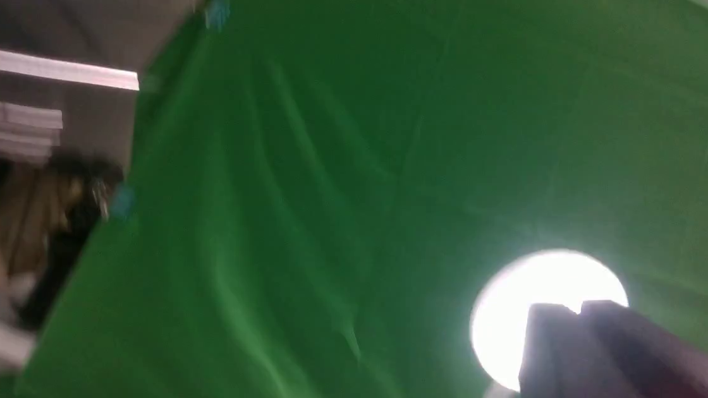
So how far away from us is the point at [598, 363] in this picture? 0.093 metres
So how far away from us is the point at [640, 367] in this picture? 0.093 metres
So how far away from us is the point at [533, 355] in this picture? 0.112 metres
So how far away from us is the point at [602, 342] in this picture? 0.099 metres
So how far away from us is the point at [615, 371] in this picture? 0.092 metres
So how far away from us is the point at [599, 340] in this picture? 0.100 metres
